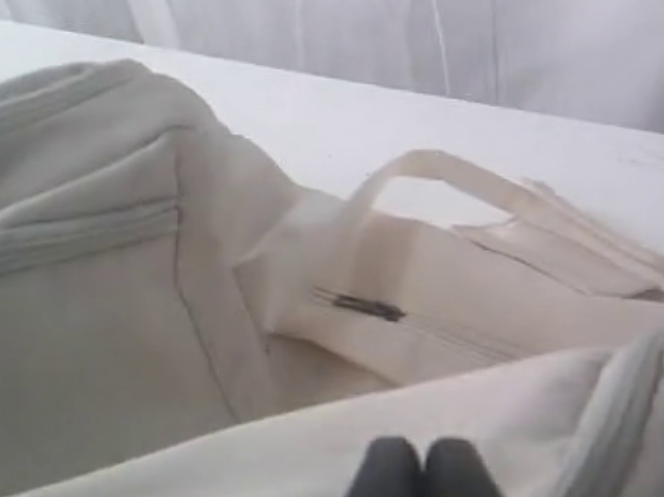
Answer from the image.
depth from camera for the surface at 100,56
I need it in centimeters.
97.9 cm.
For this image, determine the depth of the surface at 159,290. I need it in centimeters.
41.4 cm.
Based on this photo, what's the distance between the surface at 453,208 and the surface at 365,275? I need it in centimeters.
17.2 cm.
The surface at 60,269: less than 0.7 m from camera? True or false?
True.
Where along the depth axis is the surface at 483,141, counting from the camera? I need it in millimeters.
711 mm.
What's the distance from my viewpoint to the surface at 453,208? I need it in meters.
0.636 m.
